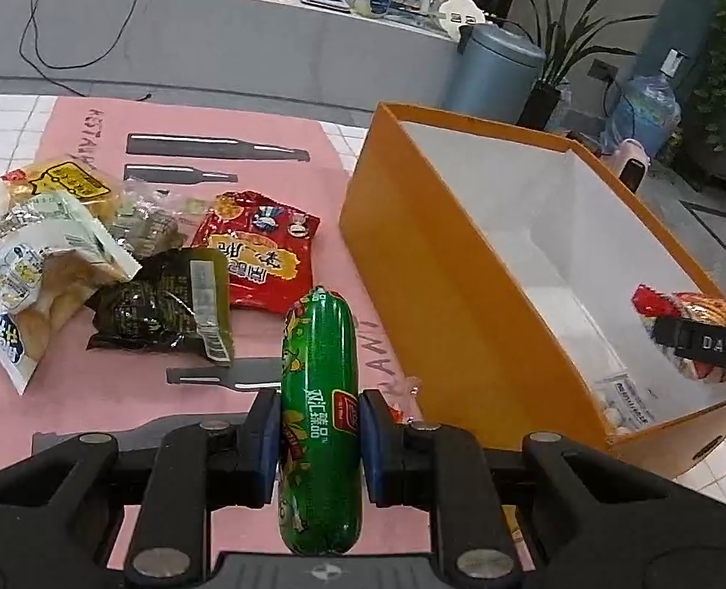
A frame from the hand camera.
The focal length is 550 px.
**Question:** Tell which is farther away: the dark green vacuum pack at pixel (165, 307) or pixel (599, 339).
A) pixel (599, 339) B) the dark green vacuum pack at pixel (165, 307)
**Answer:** A) pixel (599, 339)

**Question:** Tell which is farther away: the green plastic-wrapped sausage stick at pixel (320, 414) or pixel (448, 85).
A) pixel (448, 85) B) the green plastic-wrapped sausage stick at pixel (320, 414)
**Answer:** A) pixel (448, 85)

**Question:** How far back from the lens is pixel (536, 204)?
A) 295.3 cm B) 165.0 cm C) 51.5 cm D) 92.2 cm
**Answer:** C) 51.5 cm

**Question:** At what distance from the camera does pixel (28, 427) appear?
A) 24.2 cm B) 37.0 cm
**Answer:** A) 24.2 cm

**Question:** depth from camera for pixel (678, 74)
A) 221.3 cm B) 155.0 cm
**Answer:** A) 221.3 cm

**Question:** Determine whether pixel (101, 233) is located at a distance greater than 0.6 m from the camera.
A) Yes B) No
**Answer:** B) No

